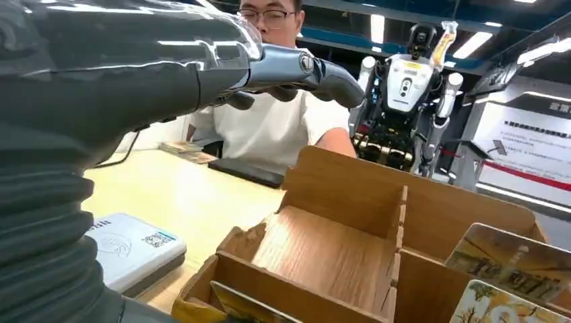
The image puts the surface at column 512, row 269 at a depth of 0.15 meters.
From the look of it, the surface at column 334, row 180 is 0.25 meters from the camera.
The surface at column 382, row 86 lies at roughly 1.90 meters from the camera.
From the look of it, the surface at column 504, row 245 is 0.15 meters from the camera.
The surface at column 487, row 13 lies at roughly 3.21 meters from the camera.
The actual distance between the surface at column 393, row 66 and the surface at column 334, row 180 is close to 1.81 meters.
